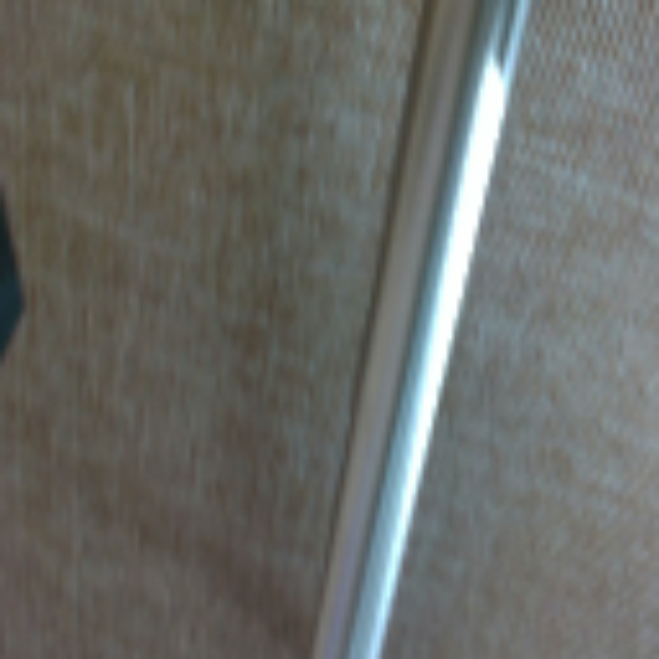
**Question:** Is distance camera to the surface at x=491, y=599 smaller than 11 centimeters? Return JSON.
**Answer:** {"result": false}

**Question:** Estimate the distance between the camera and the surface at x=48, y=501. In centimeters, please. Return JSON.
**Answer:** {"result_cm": 15.2}

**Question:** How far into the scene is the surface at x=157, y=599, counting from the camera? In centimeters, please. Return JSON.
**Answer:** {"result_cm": 15.8}

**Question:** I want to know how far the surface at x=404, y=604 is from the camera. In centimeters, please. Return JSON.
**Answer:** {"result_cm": 14.8}

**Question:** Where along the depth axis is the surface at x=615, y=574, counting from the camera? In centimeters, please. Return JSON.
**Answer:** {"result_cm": 13.8}

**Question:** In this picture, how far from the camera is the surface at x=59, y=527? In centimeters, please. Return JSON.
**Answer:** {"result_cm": 15.4}

